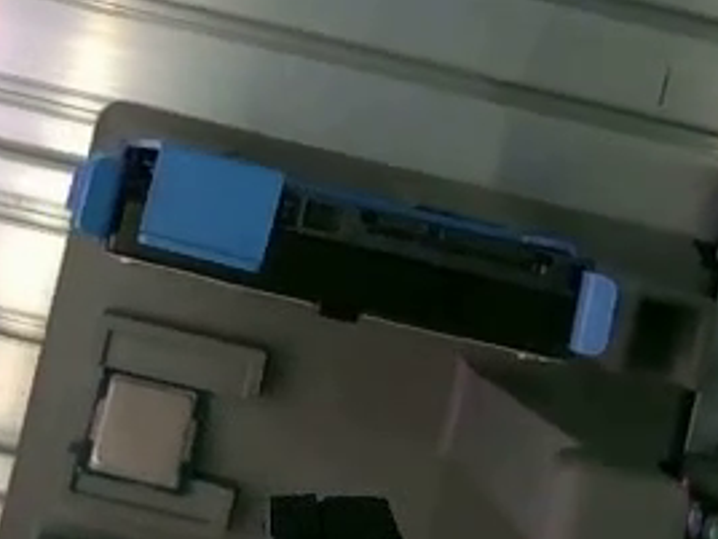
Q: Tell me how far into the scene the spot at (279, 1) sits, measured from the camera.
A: The camera is separated from the spot at (279, 1) by 36.9 cm.
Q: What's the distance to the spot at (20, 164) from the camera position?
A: The camera depth at the spot at (20, 164) is 36.2 cm.
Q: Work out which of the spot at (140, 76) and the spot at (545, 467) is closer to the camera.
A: Comparing the spot at (140, 76) and the spot at (545, 467), the smaller distance from the camera belongs to the spot at (545, 467).
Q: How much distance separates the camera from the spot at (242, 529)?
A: The photo places the spot at (242, 529) at a depth of 37.3 cm.
